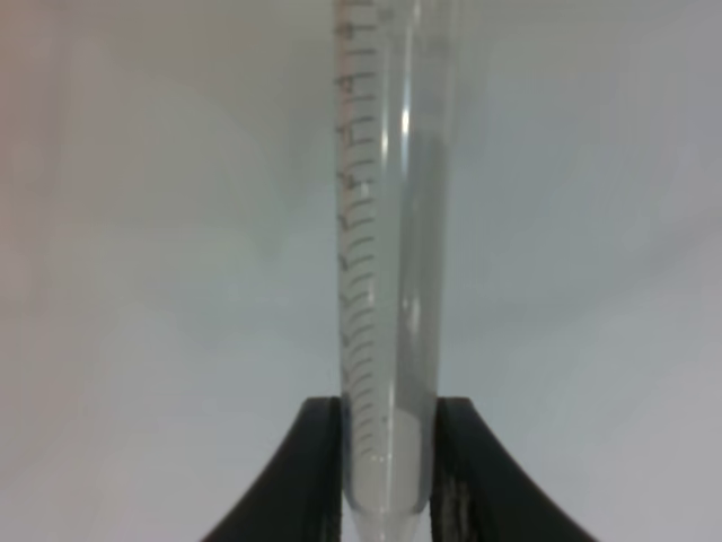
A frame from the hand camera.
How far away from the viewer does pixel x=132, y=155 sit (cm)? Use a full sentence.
Pixel x=132, y=155 sits 20.6 cm from the camera.
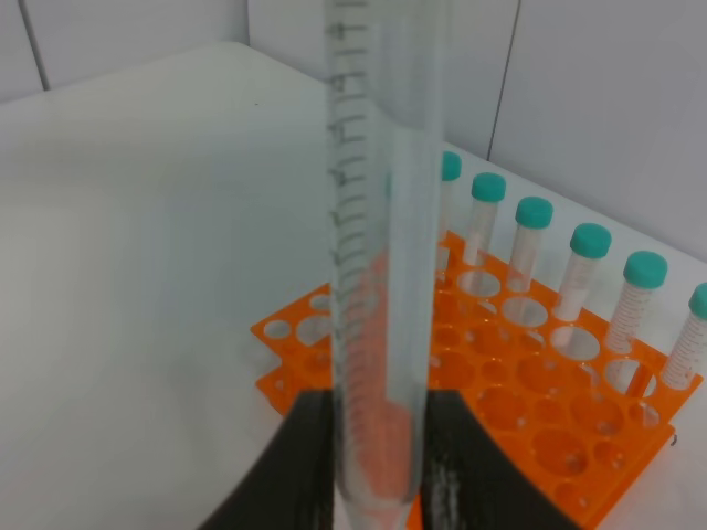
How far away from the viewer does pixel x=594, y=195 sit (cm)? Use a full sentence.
Pixel x=594, y=195 sits 59.6 cm from the camera.
